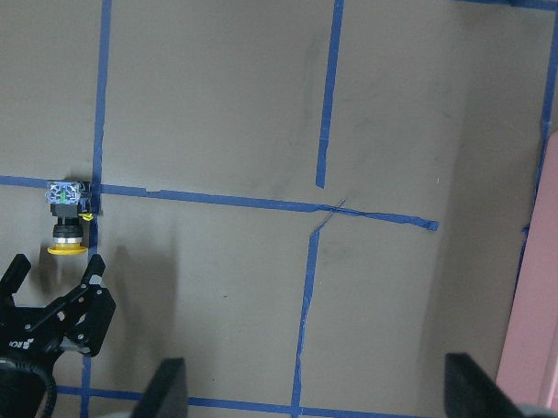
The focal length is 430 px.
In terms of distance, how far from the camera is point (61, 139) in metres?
0.458

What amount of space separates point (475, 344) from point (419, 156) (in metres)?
0.225

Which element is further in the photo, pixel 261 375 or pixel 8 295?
pixel 261 375

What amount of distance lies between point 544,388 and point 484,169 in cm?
22.3

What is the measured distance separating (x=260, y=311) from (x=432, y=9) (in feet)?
1.220

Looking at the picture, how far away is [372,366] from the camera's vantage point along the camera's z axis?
0.486 m

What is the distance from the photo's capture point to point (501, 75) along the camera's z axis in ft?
1.479

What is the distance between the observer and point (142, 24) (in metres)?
0.444

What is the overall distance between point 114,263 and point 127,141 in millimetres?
135

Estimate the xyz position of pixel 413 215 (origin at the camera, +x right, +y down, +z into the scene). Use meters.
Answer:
(0.147, 0.008, 0.467)

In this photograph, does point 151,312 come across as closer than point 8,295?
No

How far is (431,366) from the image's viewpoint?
0.487m

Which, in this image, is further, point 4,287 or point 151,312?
point 151,312

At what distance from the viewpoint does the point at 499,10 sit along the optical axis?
1.455 ft

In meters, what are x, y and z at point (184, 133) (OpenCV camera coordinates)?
(-0.101, -0.081, 0.457)

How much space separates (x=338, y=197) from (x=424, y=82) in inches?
5.98

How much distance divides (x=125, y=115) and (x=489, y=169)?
15.60 inches

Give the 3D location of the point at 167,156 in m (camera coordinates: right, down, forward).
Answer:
(-0.120, -0.057, 0.459)

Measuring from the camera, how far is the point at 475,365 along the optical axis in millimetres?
134

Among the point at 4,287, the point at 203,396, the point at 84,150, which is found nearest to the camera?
the point at 4,287

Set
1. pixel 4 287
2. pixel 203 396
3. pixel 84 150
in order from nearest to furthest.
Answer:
pixel 4 287 → pixel 84 150 → pixel 203 396

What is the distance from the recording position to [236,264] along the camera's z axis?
473 mm

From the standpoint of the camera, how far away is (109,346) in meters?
0.482
